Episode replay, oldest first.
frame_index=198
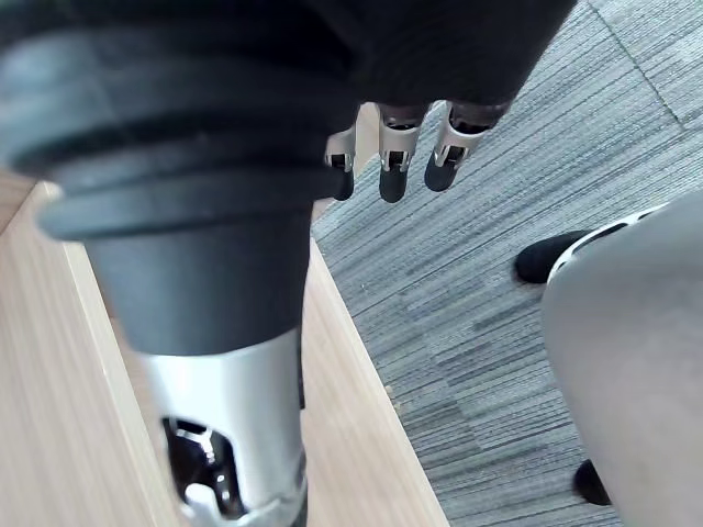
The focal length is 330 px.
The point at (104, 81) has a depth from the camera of 3.8 cm.
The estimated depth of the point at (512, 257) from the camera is 55.7 cm.
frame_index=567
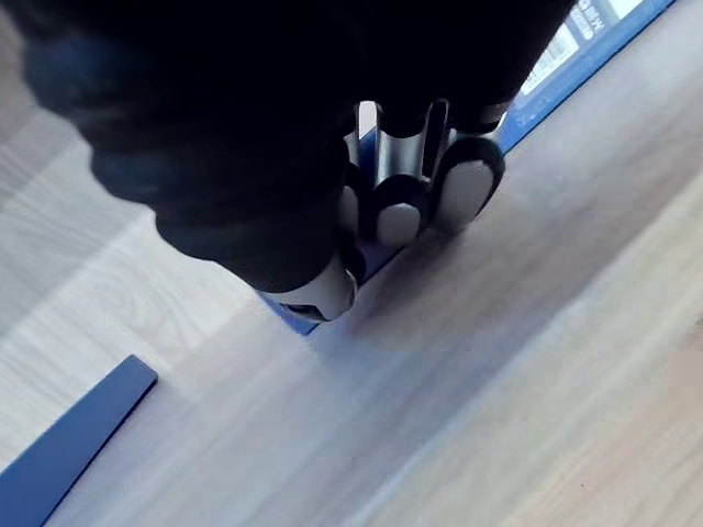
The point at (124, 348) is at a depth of 37.7 cm.
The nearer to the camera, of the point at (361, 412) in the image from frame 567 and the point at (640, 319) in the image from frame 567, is the point at (640, 319) in the image from frame 567.
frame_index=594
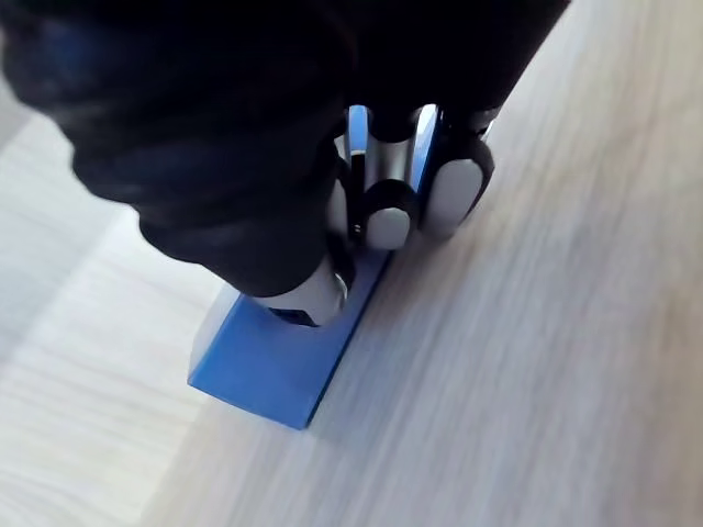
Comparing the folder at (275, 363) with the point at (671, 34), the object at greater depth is the folder at (275, 363).
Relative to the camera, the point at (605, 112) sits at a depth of 9.1 cm.
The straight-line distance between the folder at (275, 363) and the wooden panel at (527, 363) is 9.0 cm.
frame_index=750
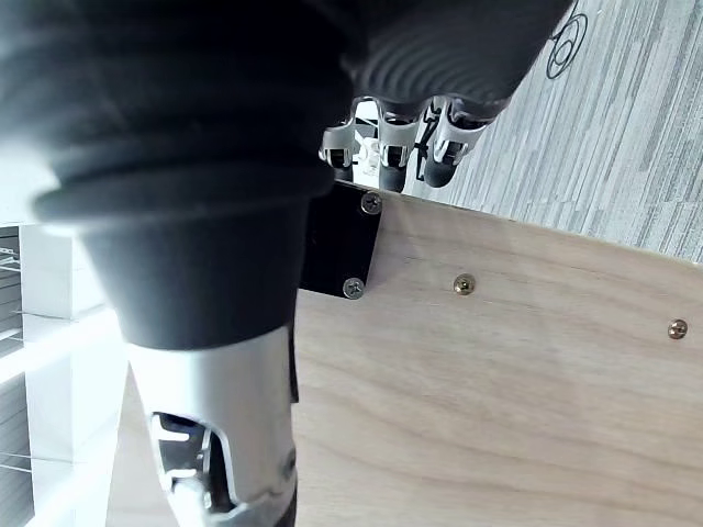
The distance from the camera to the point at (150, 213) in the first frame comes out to 4.3 cm.
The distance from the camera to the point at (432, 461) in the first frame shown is 61.3 cm.
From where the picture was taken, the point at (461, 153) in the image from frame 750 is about 16.6 cm away.
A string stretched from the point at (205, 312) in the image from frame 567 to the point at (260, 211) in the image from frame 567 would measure 36.4 cm.
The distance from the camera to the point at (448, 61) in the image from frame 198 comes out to 6.5 cm.
